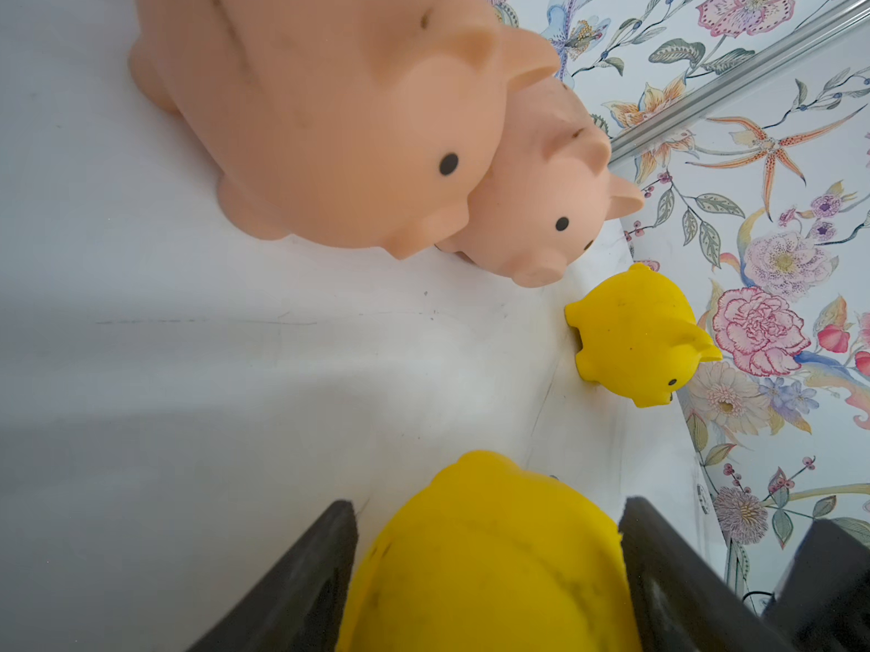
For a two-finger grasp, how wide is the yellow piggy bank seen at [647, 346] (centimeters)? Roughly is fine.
Close to 11 cm.

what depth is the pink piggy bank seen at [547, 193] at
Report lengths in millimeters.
Maybe 182 mm.

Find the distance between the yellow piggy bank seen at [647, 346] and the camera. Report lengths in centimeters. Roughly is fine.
30 cm from the camera.

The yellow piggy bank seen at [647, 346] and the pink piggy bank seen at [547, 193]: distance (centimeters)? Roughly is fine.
Just about 18 cm.

